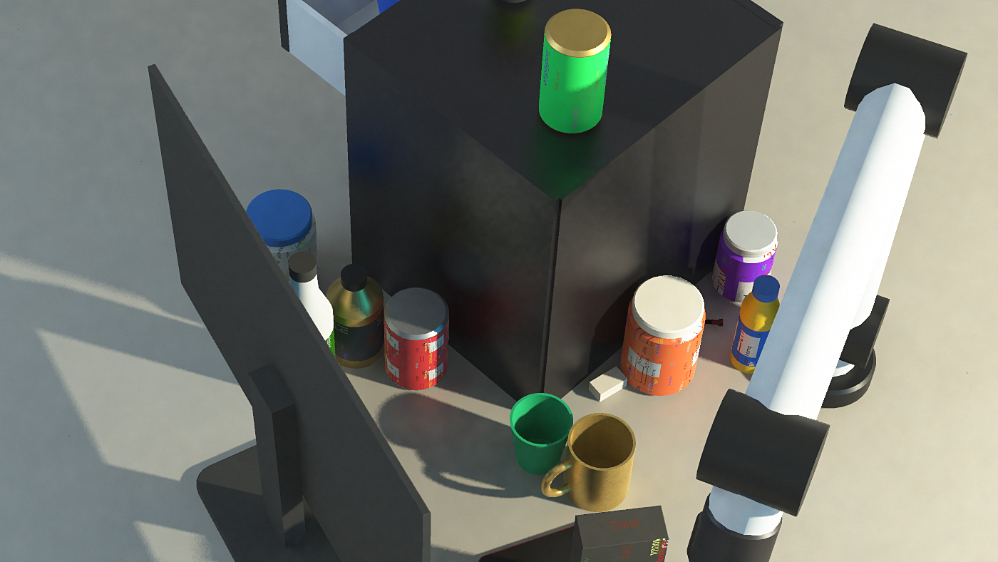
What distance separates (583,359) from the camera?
229.9 centimetres

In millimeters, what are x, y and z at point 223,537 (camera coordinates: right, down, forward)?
(-303, 282, 2186)

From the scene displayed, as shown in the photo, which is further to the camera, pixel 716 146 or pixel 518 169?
pixel 716 146

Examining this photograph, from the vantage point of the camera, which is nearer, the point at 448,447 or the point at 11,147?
the point at 448,447

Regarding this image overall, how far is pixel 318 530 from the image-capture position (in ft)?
7.196

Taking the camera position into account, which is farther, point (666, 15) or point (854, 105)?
point (666, 15)

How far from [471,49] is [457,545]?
54.6cm

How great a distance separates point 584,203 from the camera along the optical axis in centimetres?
203.8

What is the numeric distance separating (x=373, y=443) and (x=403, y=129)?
0.492m

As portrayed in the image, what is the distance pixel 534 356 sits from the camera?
2.218 m

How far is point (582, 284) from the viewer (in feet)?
7.099

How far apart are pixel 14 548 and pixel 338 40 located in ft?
2.168

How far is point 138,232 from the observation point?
8.032 ft

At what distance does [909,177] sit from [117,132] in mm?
1055

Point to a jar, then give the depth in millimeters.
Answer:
[743,253], 2338 millimeters

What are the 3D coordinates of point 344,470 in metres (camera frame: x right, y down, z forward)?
(-0.147, 0.180, 1.892)

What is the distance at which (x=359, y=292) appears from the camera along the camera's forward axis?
225.1cm

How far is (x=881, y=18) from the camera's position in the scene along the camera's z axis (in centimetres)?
271.6
